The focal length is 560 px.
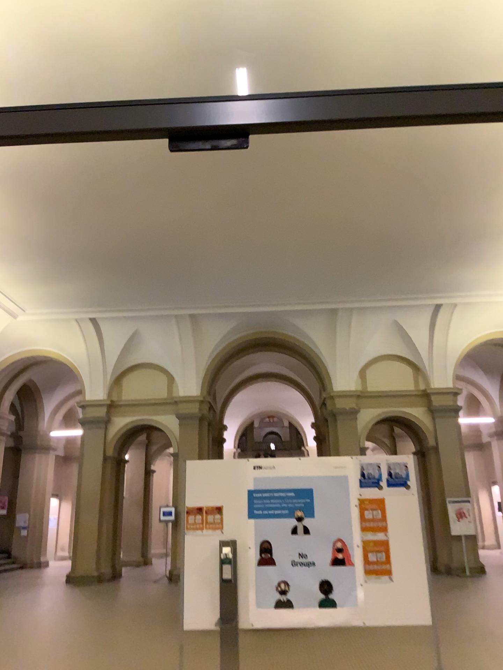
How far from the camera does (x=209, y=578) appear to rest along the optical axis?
13.5ft

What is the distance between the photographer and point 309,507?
13.9ft

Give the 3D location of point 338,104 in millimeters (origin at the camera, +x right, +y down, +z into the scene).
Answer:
(209, -534, 1331)

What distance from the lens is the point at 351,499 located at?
4.25 m

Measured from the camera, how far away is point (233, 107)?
1.35m

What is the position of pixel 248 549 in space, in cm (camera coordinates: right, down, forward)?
(-1, 166, 416)

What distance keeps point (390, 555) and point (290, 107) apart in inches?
144

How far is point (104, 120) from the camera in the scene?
1.35m

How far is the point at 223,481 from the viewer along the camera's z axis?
4336 millimetres

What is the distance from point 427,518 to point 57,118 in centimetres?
394

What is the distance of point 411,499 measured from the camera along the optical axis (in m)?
4.21

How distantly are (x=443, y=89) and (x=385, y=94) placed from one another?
0.14m

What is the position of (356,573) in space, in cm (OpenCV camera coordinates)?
(78, 180, 408)

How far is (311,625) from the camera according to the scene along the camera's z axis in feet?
13.1

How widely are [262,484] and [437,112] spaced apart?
11.4ft

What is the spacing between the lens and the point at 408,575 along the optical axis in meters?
4.06
